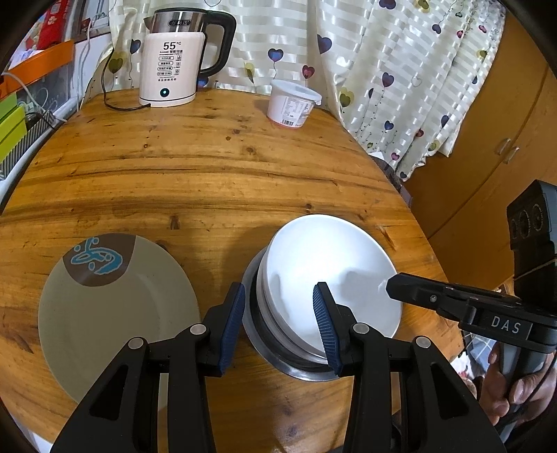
Compare the spot at pixel [147, 290] with the spot at pixel [287, 49]: which one is closer to the camera? Use a full sentence.
The nearer to the camera, of the spot at pixel [147, 290] and the spot at pixel [287, 49], is the spot at pixel [147, 290].
Report the depth value at the spot at pixel [151, 306]. Use a full sentence.
Along the camera's viewing axis, the spot at pixel [151, 306] is 13.5 centimetres out.
Depth-wise, which is further back, the spot at pixel [123, 249] or the spot at pixel [291, 89]? Use a full sentence.
Of the spot at pixel [123, 249] and the spot at pixel [291, 89], the more distant from the viewpoint is the spot at pixel [291, 89].
What depth does the camera see the spot at pixel [293, 252] at? Use a full sentence.
The distance between the lens and the spot at pixel [293, 252] is 15.8 centimetres.
